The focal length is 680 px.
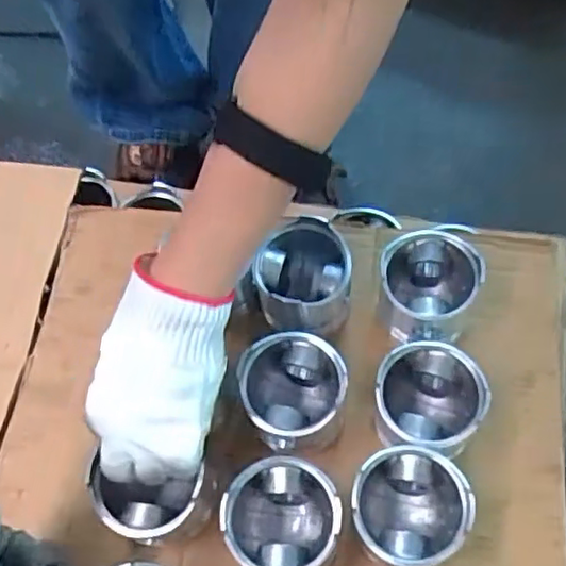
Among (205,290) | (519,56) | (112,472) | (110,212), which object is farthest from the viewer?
(519,56)

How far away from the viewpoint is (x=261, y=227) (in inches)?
15.43

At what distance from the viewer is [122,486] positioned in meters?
0.491

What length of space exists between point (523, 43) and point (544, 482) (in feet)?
2.326

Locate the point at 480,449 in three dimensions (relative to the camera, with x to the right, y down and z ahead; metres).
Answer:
(0.154, 0.130, 0.527)

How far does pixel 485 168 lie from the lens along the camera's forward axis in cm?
95.9

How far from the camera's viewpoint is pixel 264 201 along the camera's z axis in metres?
0.386

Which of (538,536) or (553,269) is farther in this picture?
(553,269)

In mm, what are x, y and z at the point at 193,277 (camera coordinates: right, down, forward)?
(-53, -3, 405)

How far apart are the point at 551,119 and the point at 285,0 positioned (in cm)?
73.4

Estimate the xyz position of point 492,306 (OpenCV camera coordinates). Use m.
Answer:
(0.180, 0.021, 0.579)

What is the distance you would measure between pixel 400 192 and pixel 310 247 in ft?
1.214

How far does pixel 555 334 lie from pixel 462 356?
0.150 m

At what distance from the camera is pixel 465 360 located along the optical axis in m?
0.472

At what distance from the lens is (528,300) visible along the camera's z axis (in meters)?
0.583

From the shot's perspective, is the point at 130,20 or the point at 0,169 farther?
the point at 0,169

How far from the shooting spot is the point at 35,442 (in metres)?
0.555

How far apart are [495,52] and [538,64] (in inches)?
2.60

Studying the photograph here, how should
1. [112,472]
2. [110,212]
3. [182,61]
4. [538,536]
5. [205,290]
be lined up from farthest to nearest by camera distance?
[182,61] → [110,212] → [538,536] → [112,472] → [205,290]

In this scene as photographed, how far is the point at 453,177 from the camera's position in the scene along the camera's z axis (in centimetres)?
93.6

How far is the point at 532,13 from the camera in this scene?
0.978 metres

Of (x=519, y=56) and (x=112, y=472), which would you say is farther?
(x=519, y=56)

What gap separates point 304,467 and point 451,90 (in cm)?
69.8
